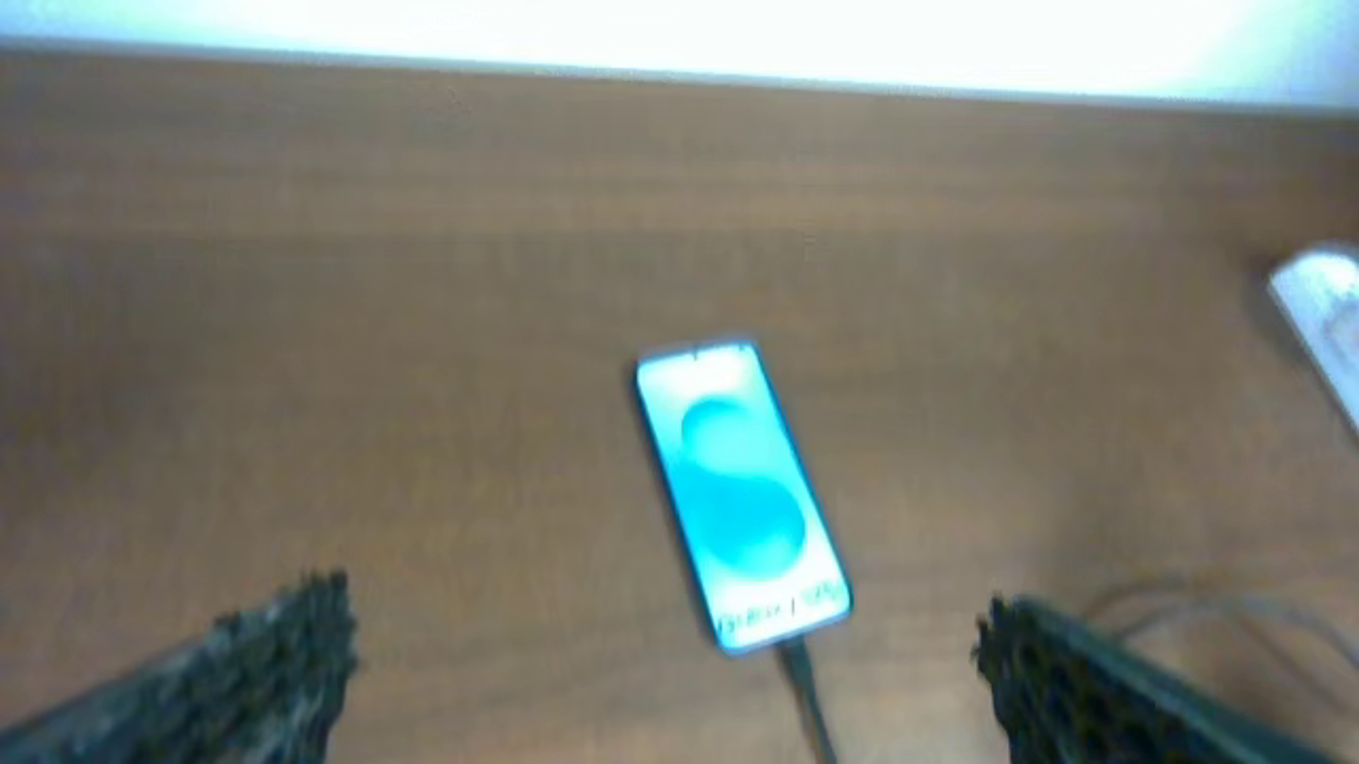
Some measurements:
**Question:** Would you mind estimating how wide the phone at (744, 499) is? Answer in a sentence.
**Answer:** A grasp on the phone at (744, 499) requires a jaw opening of about 2.9 inches.

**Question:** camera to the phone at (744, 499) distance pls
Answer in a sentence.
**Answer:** The range from the camera to the phone at (744, 499) is 14.2 inches.

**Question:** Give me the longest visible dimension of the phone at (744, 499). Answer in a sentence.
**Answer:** Tip to tip, the phone at (744, 499) measures about 6.3 inches.

